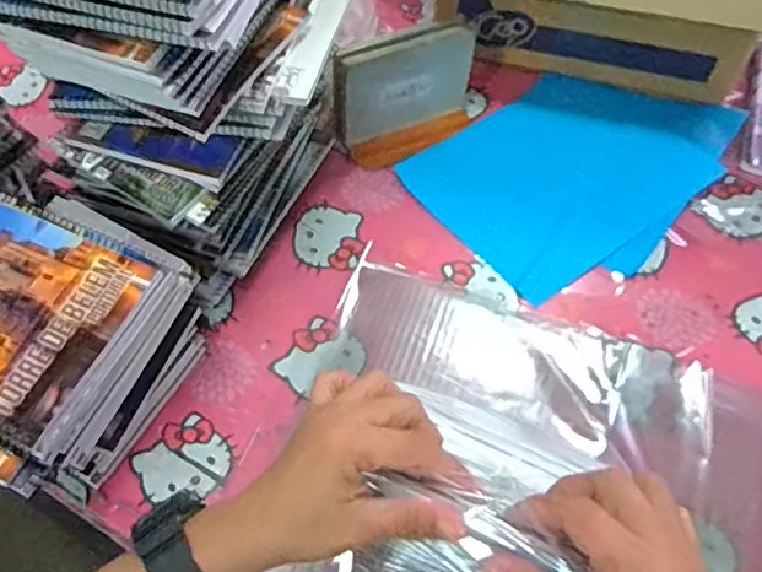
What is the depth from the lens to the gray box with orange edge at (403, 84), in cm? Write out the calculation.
Opposite edges: (401, 31), (401, 161)
Physical size across the view ≈ 14.1 cm
Size in pixels = 161 − 31 = 130 px
Focal length ≈ 690 px
Distance from the camera = focal length × physical size / size in pixels = 690 × 14.1 / 130 = 74.8 cm
